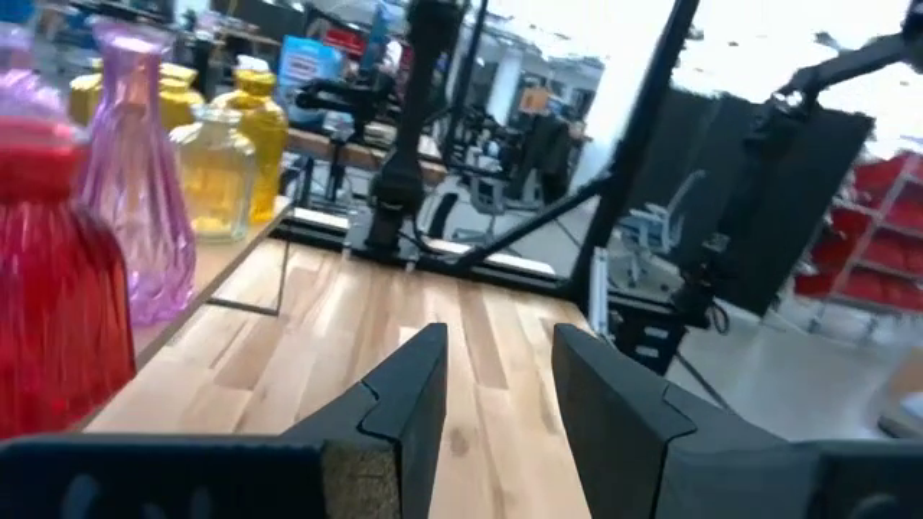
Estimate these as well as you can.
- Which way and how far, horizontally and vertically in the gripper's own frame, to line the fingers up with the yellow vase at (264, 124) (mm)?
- 180 mm left, 32 mm up
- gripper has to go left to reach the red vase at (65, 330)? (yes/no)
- Yes
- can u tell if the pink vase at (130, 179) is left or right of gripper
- Left
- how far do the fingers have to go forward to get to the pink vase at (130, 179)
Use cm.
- Approximately 13.0 cm
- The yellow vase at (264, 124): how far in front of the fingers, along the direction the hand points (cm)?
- Approximately 31.1 cm
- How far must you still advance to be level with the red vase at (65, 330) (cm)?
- Approximately 5.6 cm
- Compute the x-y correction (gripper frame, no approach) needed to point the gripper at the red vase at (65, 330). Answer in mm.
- 159 mm left, 27 mm down
